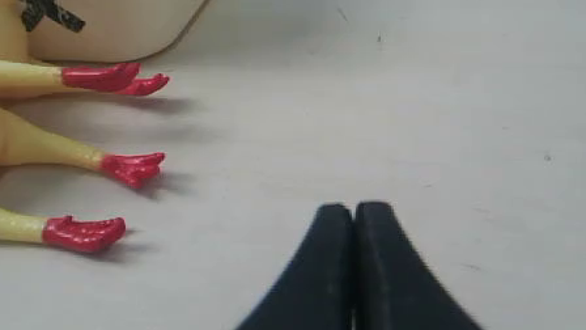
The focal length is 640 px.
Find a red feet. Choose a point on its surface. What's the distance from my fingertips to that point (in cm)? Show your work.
Where the fingertips would meet: pixel (362, 258), depth ≈ 12.0 cm
Red feet: pixel (92, 236), depth ≈ 33.9 cm
Forward = object depth - fingertip depth = 33.9 - 12.0 = 21.9 cm
Right of the fingertips ≈ -13.8 cm
Down from the fingertips ≈ 5.0 cm
Straight-line distance = sqrt(forward^2 + right^2 + down^2) = sqrt(21.9^2 + (-13.8)^2 + 5.0^2) = 26.4 cm
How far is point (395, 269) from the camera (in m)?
0.090
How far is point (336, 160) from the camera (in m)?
0.401
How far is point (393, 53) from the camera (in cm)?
50.8
